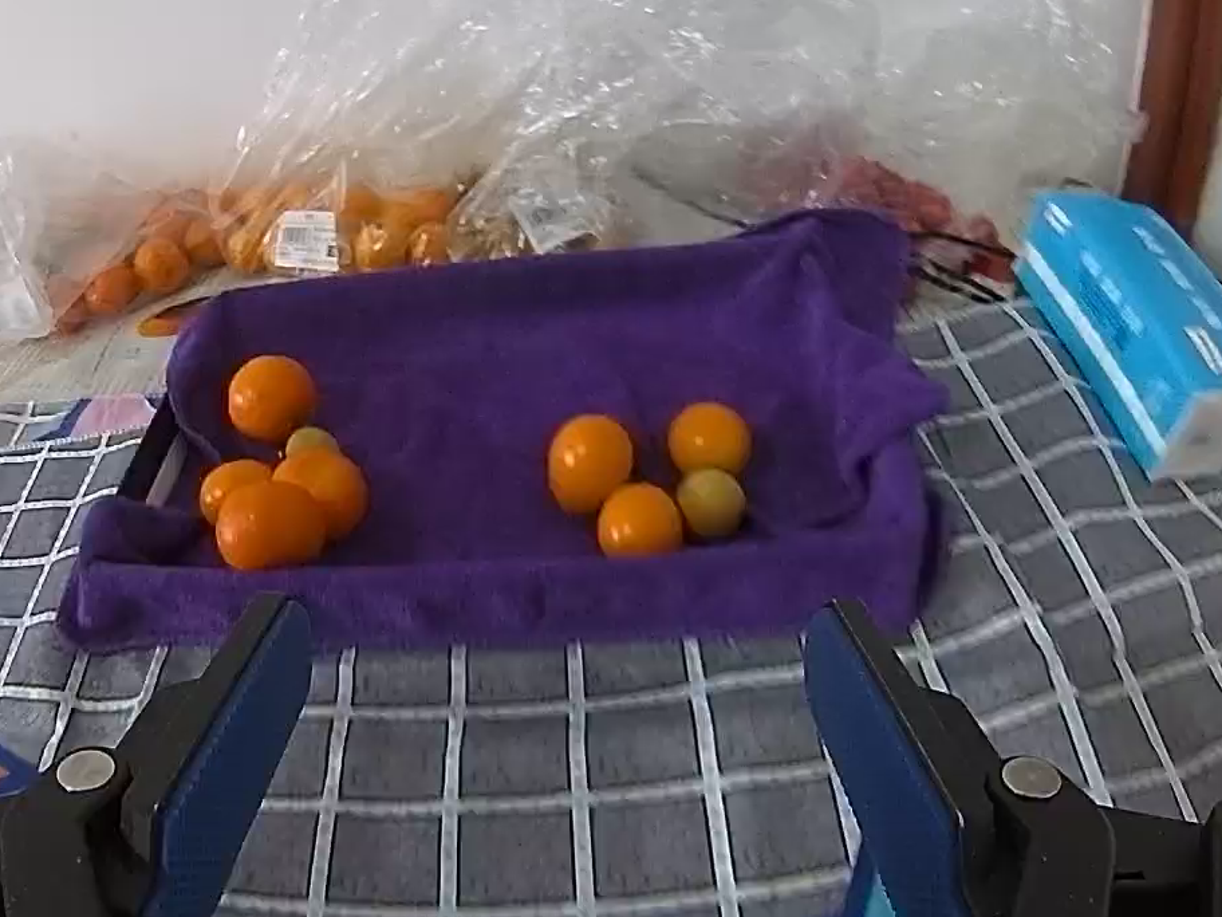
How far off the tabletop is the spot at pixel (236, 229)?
about 4 centimeters
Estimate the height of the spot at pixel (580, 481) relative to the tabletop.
about 3 centimeters
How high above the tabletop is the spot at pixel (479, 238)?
about 4 centimeters
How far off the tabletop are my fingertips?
about 14 centimeters
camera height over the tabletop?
about 25 centimeters
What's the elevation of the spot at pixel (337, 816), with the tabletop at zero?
about 0 centimeters
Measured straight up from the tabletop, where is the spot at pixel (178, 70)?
about 14 centimeters
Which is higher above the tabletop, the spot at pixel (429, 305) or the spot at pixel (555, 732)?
the spot at pixel (429, 305)
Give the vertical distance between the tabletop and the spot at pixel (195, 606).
about 2 centimeters
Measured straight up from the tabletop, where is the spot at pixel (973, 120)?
about 9 centimeters
